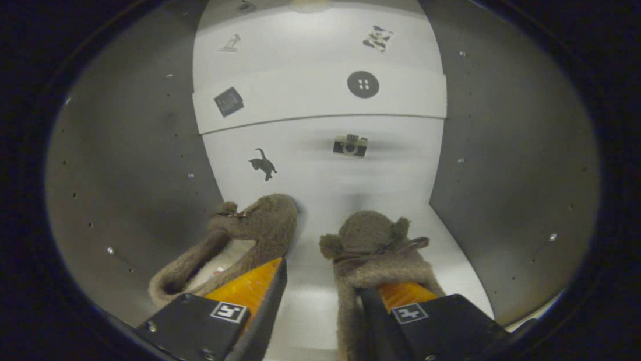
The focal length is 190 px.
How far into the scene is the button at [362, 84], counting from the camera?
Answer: 191 mm or so.
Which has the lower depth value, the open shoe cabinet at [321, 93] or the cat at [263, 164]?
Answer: The open shoe cabinet is nearer the lens.
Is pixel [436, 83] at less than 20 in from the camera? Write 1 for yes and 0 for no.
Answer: 1
